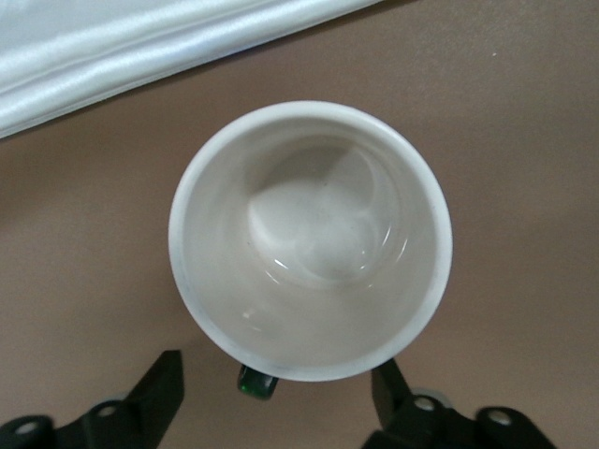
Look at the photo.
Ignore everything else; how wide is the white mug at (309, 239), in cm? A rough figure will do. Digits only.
10
